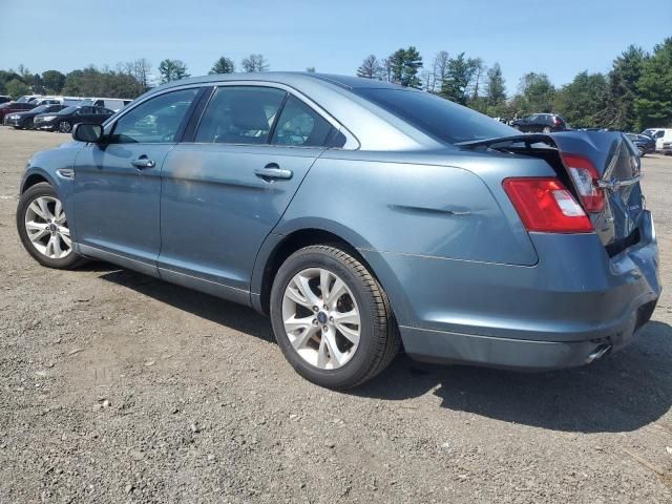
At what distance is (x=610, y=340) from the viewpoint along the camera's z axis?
278 centimetres

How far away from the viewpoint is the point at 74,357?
3494mm

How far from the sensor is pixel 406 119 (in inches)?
125

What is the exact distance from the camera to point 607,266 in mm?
2688

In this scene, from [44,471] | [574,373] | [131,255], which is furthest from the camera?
[131,255]

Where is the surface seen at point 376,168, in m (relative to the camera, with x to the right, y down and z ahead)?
(0.19, -0.40, 2.95)

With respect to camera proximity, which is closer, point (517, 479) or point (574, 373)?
point (517, 479)

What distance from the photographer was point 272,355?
3654 millimetres

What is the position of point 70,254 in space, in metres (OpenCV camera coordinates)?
(-2.12, 0.02, 4.96)

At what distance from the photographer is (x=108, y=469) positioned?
2.47 m

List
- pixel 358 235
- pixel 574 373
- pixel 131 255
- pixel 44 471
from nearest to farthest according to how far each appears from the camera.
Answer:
pixel 44 471 → pixel 358 235 → pixel 574 373 → pixel 131 255

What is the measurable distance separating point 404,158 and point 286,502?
1571mm

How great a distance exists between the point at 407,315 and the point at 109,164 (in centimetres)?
255

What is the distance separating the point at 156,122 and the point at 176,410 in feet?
7.01

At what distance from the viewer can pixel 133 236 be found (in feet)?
13.8

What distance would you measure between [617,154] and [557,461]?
57.9 inches

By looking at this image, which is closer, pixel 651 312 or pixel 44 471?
pixel 44 471

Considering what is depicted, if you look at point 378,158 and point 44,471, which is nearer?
point 44,471

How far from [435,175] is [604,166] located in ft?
2.55

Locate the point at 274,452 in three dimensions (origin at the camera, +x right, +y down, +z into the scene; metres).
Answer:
(-0.26, 0.86, 2.66)

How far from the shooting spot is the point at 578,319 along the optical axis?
2.62 meters

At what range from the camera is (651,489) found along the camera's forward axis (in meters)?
2.47

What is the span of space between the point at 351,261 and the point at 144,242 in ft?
5.66
